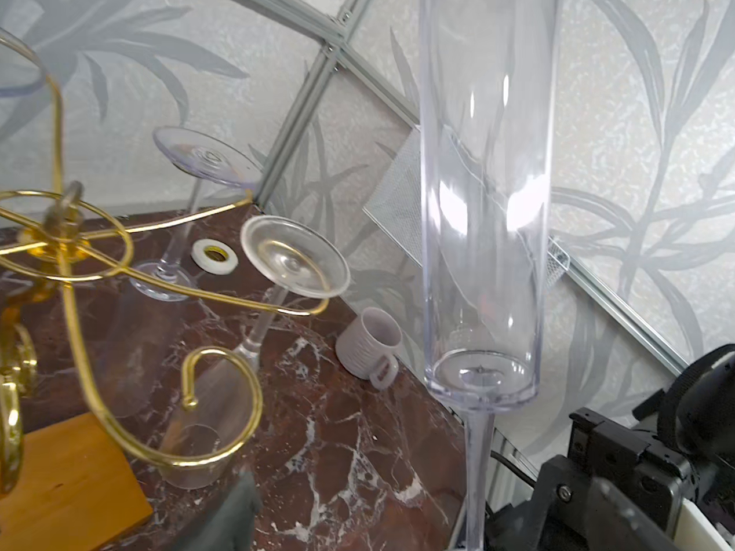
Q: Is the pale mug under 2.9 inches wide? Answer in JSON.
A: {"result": false}
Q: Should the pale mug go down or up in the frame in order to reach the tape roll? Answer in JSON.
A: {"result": "up"}
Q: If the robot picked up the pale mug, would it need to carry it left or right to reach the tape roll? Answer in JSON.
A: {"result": "left"}
